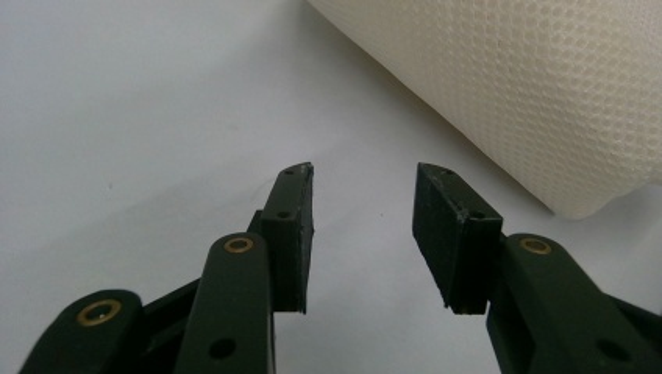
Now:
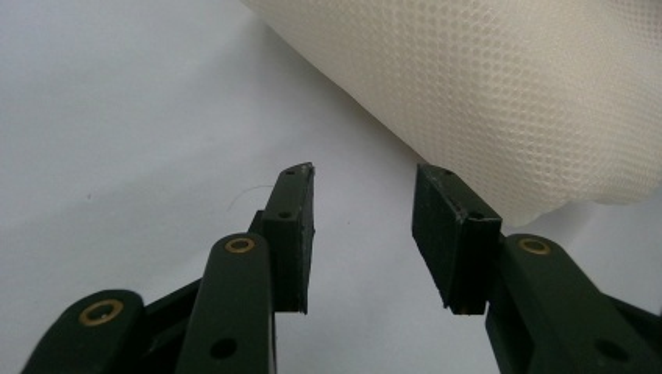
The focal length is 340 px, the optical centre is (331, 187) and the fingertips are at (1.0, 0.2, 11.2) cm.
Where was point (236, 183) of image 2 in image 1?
[261, 172]
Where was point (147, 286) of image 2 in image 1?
[155, 282]
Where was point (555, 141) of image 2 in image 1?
[638, 103]
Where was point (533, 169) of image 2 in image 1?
[610, 137]
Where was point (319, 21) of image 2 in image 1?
out of view
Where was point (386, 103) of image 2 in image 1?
[437, 83]
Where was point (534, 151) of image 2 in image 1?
[612, 117]
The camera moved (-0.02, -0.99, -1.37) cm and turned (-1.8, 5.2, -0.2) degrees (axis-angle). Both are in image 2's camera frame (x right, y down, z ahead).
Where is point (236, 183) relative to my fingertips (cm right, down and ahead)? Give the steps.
Same point in image 1: (261, 172)
Lens distortion: small
Without the rotation = (261, 172) rotated by (1.8, -5.2, 0.2) degrees = (228, 160)
Disparity in y = 160 − 183 = -23 px
Pixels from centre = 160 − 187 = -27 px
Depth = (focal length × move down − pixels from centre × move ahead) ÷ disparity = (340 × (-0.99) − (-27) × (-1.37)) ÷ (-23) = (-336.6 − 36.99) ÷ (-23) = -373.59 ÷ (-23) = 16.2 cm
Right of the camera = (x − centre x) × depth ÷ focal length = (236 − 331) × 16.2 ÷ 340 = -4.5 cm
Down from the camera = (y − centre y) × depth ÷ focal length = (183 − 187) × 16.2 ÷ 340 = -0.2 cm
From the fingertips = (right, down, depth) − fingertips = (-4.5, -0.2, 16.2) − (1.0, 0.2, 11.2) = (-5.5, -0.4, 5.0) cm
Is that point where the fingertips would close? no
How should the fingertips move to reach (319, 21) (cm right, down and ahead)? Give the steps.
Same point in image 1: out of view, so can't triangulate
Estimated depth ≈ 15.4 cm
Right of the camera = (x − centre x) × depth ÷ focal length = (319 − 331) × 15.4 ÷ 340 = -0.5 cm
Down from the camera = (y − centre y) × depth ÷ focal length = (21 − 187) × 15.4 ÷ 340 = -7.5 cm
From the fingertips = (right, down, depth) − fingertips = (-0.5, -7.5, 15.4) − (1.0, 0.2, 11.2) = (-1.5, -7.7, 4.2) cm
Is that point where the fingertips would close? no
